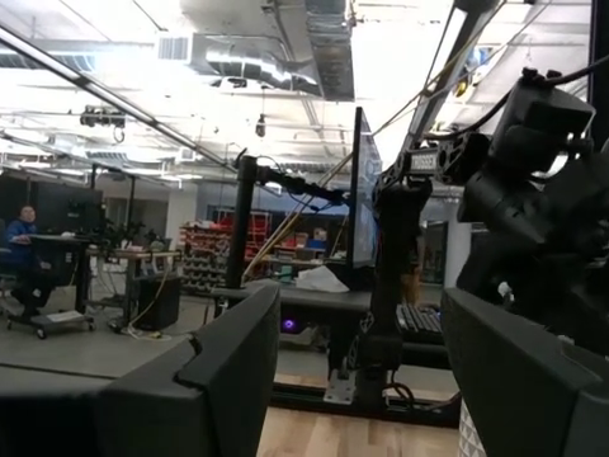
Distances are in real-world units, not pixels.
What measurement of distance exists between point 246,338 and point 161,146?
5427 mm

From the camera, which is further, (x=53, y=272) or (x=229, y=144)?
(x=229, y=144)

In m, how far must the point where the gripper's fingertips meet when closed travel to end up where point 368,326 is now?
0.608

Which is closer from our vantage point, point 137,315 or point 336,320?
point 336,320

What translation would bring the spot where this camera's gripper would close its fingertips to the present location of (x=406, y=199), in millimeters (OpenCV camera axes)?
(145, -65, 528)

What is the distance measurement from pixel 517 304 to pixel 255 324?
28.5 cm

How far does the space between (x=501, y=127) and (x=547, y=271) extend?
13.5 cm

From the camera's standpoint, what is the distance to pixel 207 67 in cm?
339.6

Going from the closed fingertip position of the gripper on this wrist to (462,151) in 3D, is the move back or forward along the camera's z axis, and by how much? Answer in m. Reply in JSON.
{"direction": "forward", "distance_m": 0.293}

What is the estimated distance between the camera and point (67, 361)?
9.652ft

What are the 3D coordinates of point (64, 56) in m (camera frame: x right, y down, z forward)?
(-2.061, -1.477, 3.613)

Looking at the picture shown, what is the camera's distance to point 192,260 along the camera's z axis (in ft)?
15.519

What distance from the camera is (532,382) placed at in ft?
0.215

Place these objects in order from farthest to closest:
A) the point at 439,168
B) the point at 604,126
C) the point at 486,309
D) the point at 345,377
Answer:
the point at 345,377
the point at 604,126
the point at 439,168
the point at 486,309

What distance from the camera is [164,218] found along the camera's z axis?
17.033 feet

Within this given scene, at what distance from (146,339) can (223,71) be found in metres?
2.374

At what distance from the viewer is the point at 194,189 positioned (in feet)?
17.142

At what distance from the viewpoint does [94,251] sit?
4038 millimetres

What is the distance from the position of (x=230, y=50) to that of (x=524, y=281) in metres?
3.484

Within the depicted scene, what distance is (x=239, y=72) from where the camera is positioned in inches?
134.37

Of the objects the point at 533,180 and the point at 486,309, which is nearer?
the point at 486,309

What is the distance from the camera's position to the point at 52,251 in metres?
3.940

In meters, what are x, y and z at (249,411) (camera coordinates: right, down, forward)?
(-0.011, 0.036, 0.080)

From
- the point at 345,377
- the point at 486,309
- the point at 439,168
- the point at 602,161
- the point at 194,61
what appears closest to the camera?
the point at 486,309

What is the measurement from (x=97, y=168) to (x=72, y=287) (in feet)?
5.510

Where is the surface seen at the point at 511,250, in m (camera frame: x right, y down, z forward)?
(0.154, 0.016, 0.297)

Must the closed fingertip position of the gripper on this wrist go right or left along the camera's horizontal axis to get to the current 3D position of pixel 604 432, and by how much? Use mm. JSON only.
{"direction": "right", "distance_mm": 23}
